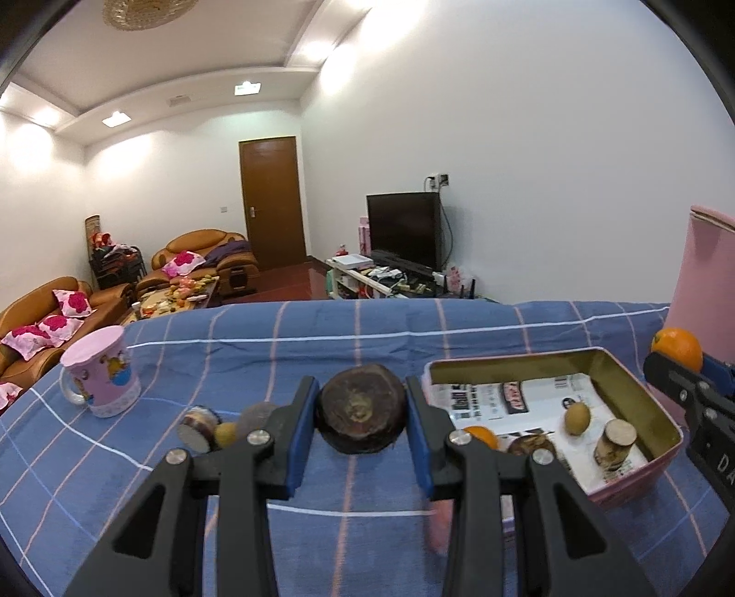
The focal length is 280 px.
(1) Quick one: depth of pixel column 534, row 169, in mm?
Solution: about 924 millimeters
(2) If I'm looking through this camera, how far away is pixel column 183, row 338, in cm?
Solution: about 31.6 centimeters
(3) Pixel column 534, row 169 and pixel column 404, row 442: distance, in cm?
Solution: about 125.0 centimeters
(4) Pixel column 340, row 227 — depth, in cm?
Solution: about 305.2 centimeters
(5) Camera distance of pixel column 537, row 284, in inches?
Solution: about 42.4 inches
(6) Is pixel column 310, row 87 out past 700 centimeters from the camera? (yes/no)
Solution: no
